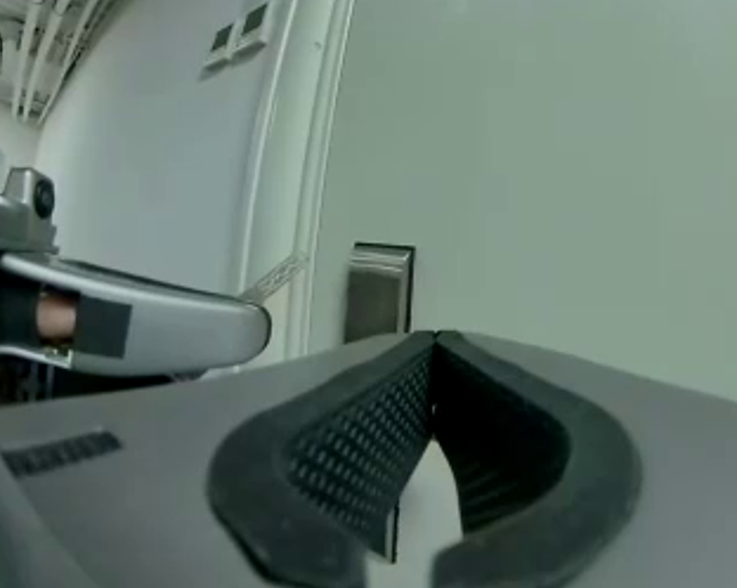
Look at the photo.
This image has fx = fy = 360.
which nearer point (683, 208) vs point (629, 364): point (683, 208)
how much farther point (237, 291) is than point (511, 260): 17.8cm
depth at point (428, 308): 31.9cm
